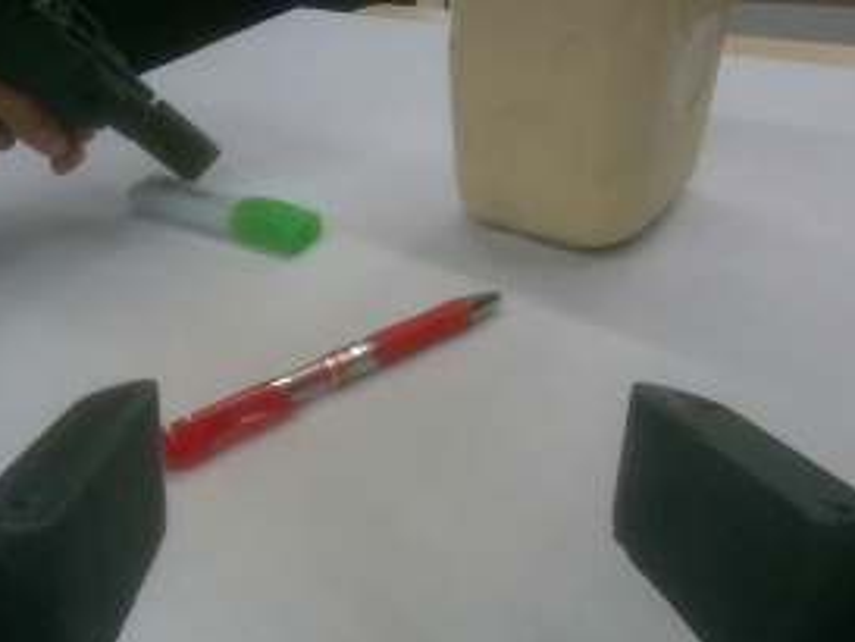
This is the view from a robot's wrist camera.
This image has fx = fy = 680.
The width of the green cap near [270, 223] is 2.4cm.
The estimated distance from the pen near [202, 433] to the green cap near [270, 223] is 13.0cm.
From the camera's viewpoint, the farther of the pen near [202, 433] and the green cap near [270, 223] is the green cap.
